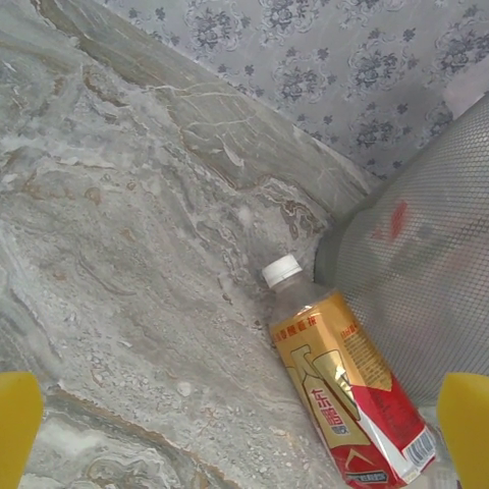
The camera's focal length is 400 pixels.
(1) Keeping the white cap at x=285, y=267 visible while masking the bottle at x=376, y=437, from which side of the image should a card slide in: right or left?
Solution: Right.
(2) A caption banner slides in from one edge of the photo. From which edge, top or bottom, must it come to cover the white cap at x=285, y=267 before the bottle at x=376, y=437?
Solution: Top.
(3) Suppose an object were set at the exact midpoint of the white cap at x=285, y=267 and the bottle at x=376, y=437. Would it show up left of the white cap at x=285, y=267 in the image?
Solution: No.
